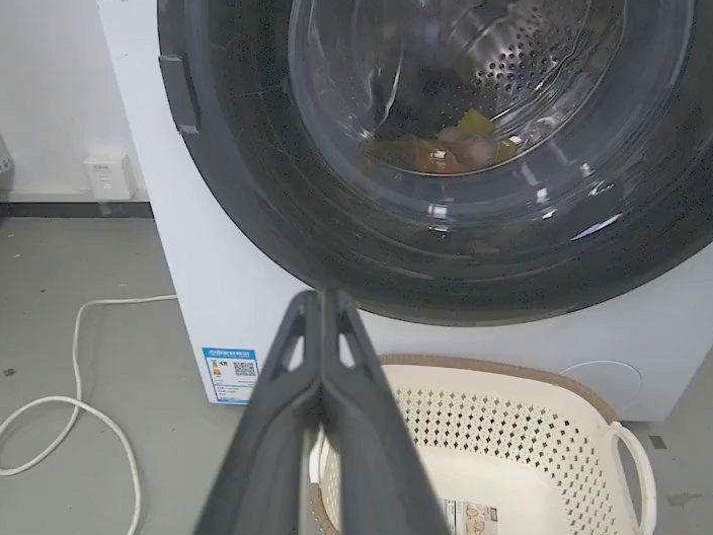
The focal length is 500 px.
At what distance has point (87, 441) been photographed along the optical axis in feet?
2.226

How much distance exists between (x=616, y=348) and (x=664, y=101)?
0.958ft

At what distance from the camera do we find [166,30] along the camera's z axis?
0.370 m

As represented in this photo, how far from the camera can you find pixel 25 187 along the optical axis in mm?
1155

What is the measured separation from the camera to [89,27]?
924 millimetres

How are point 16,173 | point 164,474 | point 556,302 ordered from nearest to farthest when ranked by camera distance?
point 556,302, point 164,474, point 16,173

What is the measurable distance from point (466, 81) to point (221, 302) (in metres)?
0.350

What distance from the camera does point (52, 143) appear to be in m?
1.084

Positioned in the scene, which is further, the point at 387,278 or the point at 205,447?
the point at 205,447

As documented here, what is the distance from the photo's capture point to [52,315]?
90.3 centimetres

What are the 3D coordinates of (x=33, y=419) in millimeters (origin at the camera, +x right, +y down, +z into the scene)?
(-486, 231, 710)

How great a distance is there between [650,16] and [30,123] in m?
1.166

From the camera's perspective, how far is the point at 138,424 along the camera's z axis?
2.292 ft

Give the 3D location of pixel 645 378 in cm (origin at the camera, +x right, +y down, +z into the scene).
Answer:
(34.5, 13.3, 60.3)

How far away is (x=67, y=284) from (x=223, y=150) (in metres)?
0.747

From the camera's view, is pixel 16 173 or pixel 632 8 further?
pixel 16 173

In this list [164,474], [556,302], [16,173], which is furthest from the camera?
[16,173]

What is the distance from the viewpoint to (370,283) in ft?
1.605

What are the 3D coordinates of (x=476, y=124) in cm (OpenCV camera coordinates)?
(11.0, -13.2, 46.4)

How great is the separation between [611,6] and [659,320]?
0.331 meters

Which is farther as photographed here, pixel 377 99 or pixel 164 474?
pixel 164 474

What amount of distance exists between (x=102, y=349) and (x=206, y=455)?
31.2 centimetres

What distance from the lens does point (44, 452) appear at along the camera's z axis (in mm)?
664
